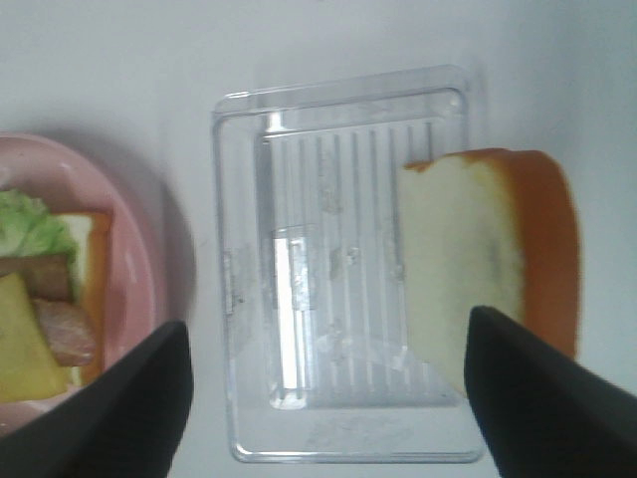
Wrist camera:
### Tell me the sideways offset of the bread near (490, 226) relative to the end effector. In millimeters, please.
Right: 62mm.

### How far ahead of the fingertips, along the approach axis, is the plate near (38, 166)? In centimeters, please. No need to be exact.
22cm.

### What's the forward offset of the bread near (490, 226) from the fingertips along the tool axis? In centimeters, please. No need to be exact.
6cm.

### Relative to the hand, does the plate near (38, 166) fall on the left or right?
Left.

